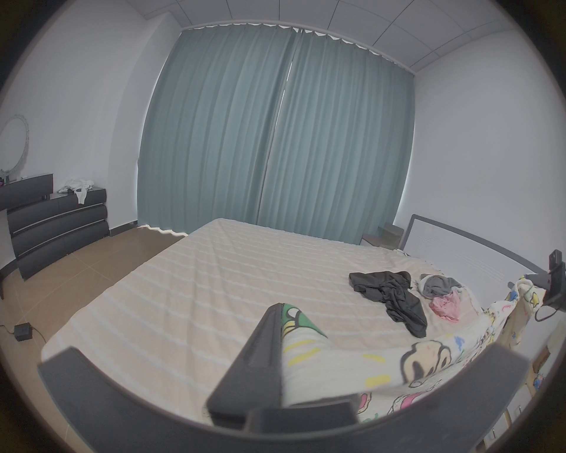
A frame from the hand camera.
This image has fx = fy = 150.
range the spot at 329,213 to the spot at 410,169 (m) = 1.2
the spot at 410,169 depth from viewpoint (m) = 1.5
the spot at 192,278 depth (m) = 0.5
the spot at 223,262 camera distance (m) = 0.7
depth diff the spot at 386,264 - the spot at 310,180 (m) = -0.5
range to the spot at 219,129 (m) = 1.4
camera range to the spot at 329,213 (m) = 1.6
